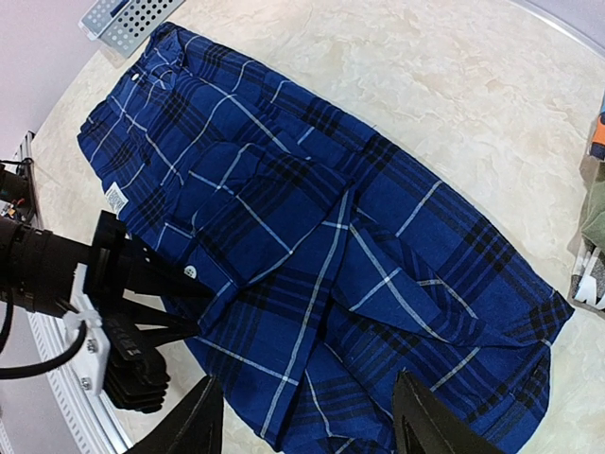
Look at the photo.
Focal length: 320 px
Let me know the depth of the plaid shirt located at <378, 255>. (Unit: mm) No need to be exact. Digits only.
230

I want to know how far point <363, 105> is from the camera. (Unit: mm) No need to be exact. Digits only.
296

Please compare point <360, 224> and point <316, 122> and say which is nearer to the camera.
point <360, 224>

How far away does point <112, 241> sit from the point where this was shot (mm)? No need to be exact. Digits only.
177

What distance is point <129, 288> from the camera at (mm)? No need to be exact. Digits only.
186

